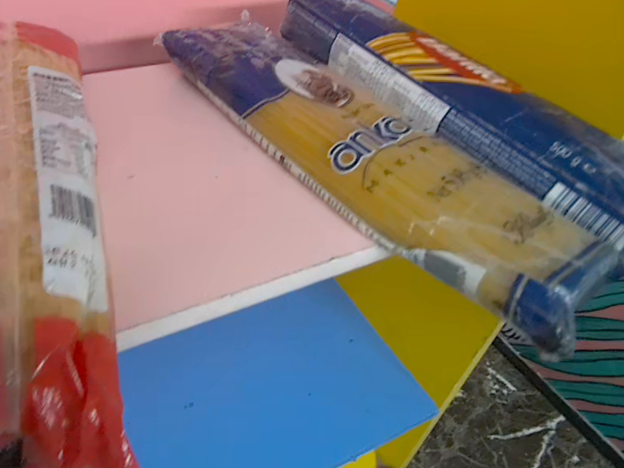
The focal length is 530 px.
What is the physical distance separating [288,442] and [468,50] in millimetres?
335

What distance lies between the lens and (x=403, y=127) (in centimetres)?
29.9

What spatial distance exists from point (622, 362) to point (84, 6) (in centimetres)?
76.0

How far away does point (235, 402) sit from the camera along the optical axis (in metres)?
0.495

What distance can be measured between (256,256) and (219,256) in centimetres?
1.8

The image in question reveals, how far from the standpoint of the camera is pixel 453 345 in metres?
0.519

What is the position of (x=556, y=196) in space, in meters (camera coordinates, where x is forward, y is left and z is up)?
(0.301, -0.118, 0.019)

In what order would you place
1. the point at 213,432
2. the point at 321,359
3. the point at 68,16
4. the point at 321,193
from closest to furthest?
the point at 321,193, the point at 68,16, the point at 213,432, the point at 321,359

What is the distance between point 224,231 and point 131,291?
0.057 m

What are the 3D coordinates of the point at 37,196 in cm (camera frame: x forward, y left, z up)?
(19.0, 10.8, 1.3)

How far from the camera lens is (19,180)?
0.194m

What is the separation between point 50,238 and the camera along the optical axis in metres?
0.179

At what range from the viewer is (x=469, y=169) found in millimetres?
284

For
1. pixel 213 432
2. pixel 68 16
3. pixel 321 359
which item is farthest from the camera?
pixel 321 359

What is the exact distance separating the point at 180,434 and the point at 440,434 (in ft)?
1.203

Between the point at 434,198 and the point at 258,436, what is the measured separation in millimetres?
300

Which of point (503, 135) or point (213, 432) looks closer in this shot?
point (503, 135)

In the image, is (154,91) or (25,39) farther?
(154,91)

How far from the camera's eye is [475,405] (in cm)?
75.3

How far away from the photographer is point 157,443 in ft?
1.464

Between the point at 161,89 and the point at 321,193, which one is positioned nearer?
the point at 321,193

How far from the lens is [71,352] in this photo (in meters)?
0.155

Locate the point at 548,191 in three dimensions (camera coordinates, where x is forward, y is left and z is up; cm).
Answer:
(30.2, -11.5, 2.1)
